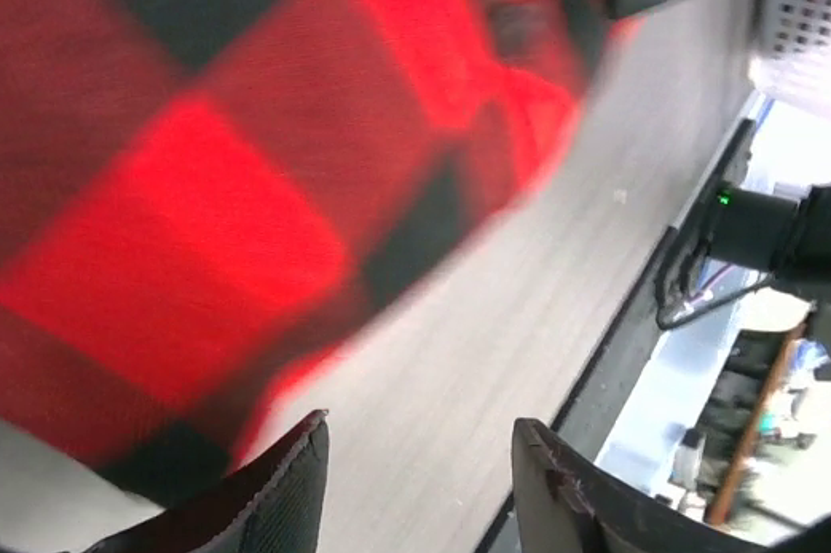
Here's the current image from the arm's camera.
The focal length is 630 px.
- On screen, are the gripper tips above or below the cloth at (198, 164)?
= below
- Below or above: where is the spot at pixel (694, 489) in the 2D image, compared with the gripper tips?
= below
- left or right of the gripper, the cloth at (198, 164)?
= left
